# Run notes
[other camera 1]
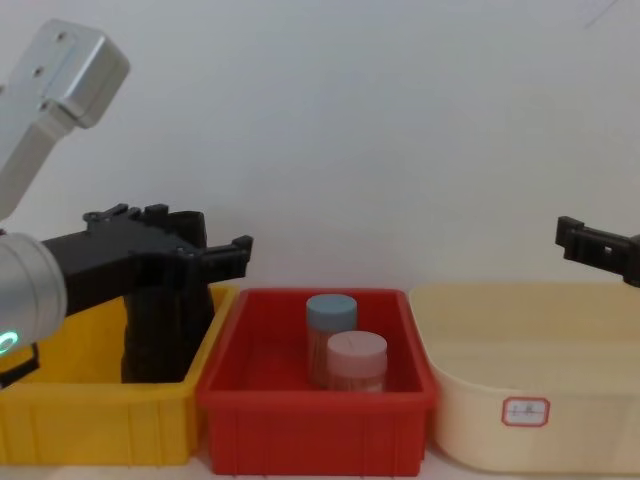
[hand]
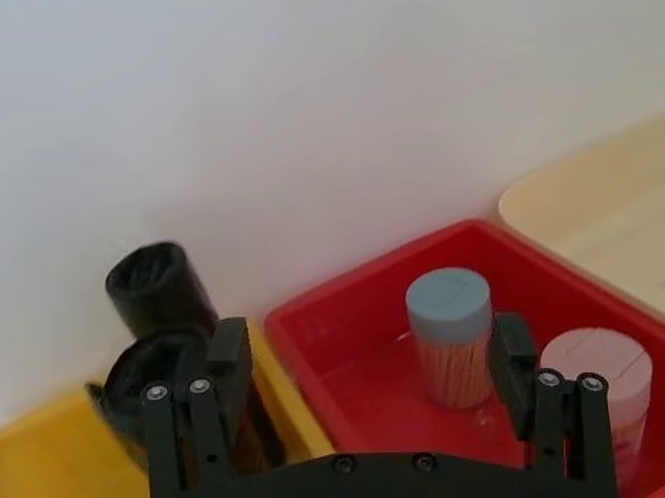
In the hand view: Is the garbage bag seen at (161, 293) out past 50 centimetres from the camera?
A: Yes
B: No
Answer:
B
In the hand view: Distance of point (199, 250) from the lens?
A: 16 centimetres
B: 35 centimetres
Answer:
B
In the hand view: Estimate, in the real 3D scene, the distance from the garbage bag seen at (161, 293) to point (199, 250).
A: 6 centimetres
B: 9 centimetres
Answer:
B
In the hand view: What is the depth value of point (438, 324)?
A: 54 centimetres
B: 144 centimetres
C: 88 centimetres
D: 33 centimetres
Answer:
D
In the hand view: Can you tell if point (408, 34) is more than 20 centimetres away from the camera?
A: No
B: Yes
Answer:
B
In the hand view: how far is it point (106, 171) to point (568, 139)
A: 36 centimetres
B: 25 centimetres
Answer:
A
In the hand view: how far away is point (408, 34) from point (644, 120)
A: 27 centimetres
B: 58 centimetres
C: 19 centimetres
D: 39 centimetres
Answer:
A
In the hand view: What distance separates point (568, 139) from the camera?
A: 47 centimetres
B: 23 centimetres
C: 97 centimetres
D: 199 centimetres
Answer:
A
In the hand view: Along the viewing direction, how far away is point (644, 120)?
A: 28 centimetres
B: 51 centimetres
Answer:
B
